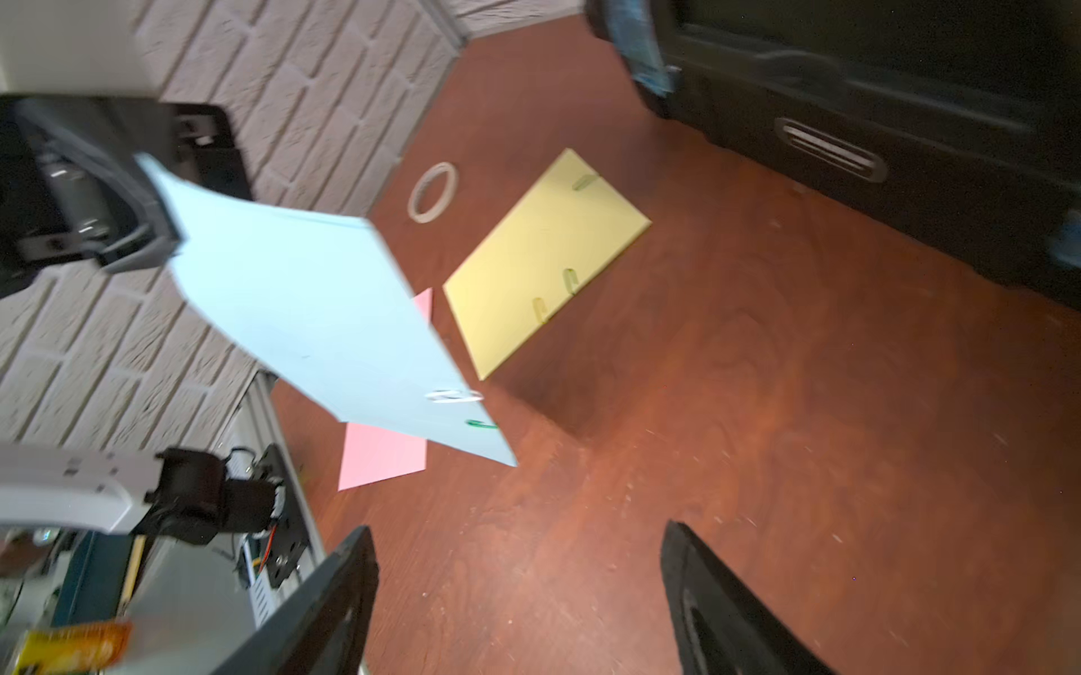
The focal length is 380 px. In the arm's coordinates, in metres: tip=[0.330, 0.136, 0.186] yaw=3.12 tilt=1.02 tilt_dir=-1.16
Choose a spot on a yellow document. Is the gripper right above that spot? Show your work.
Yellow document: pixel (572, 223)
Going straight down, the gripper lands at: (689, 529)
Error right in the picture: about -0.066 m
Error up in the picture: about 0.247 m
Picture right, in the arm's axes = (cos(yaw), sin(yaw)) = (cos(3.12), sin(3.12)) = (-1.000, 0.022)
Picture up, in the arm's axes = (-sin(yaw), cos(yaw)) = (-0.022, -1.000)
Move = error right * picture right + error up * picture up = -0.066 * (-1.000, 0.022) + 0.247 * (-0.022, -1.000) = (0.061, -0.248) m
Target = tip + move = (0.330, 0.136) + (0.061, -0.248) = (0.391, -0.112) m
Length of the move = sqrt(0.061^2 + (-0.248)^2) = 0.255 m
Lined up (within 0.02 m)? 0.255 >= 0.02, so no
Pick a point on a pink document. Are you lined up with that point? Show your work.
Pink document: pixel (380, 455)
Going straight down, the gripper lands at: (689, 529)
Error right in the picture: about -0.320 m
Error up in the picture: about 0.063 m
Picture right, in the arm's axes = (cos(yaw), sin(yaw)) = (cos(3.12), sin(3.12)) = (-1.000, 0.022)
Picture up, in the arm's axes = (-sin(yaw), cos(yaw)) = (-0.022, -1.000)
Move = error right * picture right + error up * picture up = -0.320 * (-1.000, 0.022) + 0.063 * (-0.022, -1.000) = (0.319, -0.070) m
Target = tip + move = (0.330, 0.136) + (0.319, -0.070) = (0.649, 0.066) m
Length of the move = sqrt(0.319^2 + (-0.070)^2) = 0.327 m
Lined up (within 0.02 m)? 0.327 >= 0.02, so no
